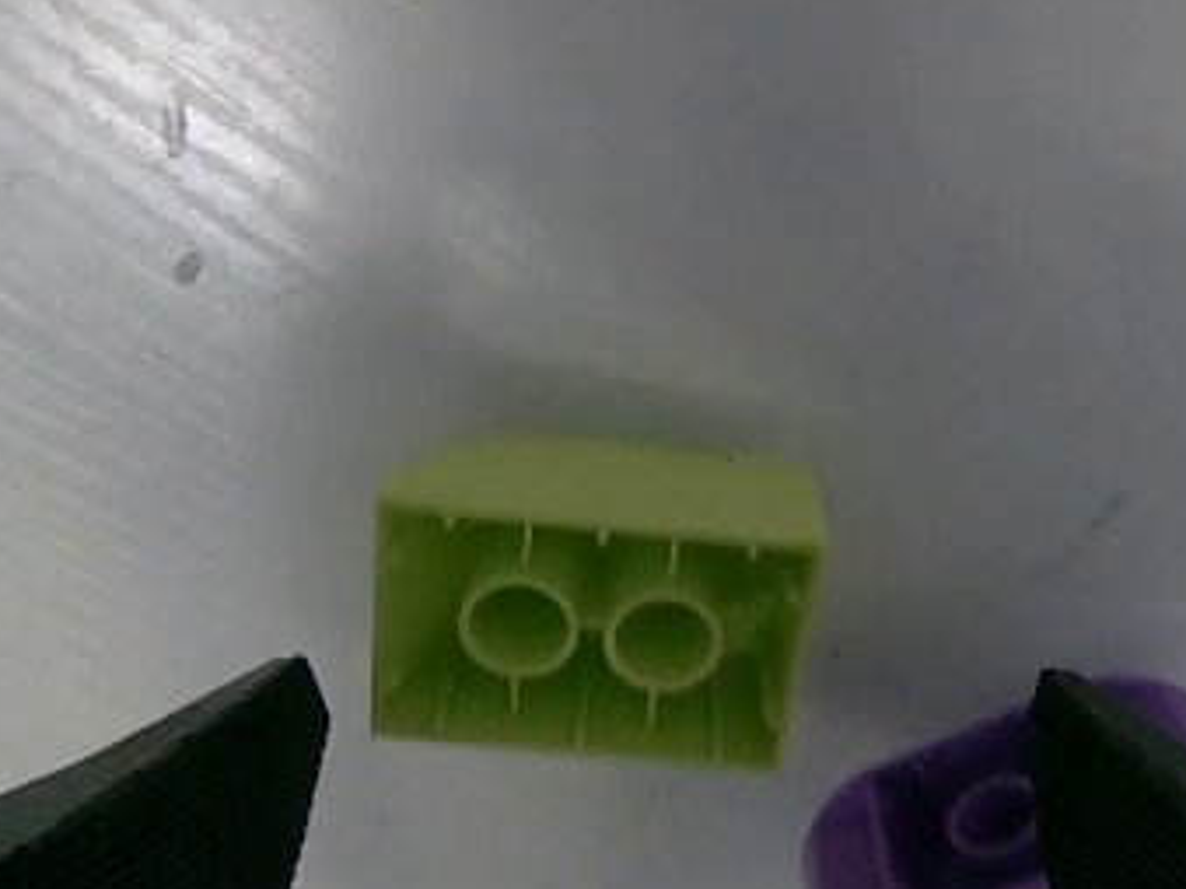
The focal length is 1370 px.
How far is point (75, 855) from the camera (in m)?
0.095
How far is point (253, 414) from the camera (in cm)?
16.2
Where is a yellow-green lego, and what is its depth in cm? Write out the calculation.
Pixel: (582, 596)
Opposite edges: (379, 578), (808, 616)
Size in the image = √((808 - 379)² + (616 - 578)²) = 431 px
Real size ≈ 4.6 cm
Distance = focal length · real size / size in the image = 1370 · 4.6 / 431 = 14.6 cm
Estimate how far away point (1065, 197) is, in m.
0.152
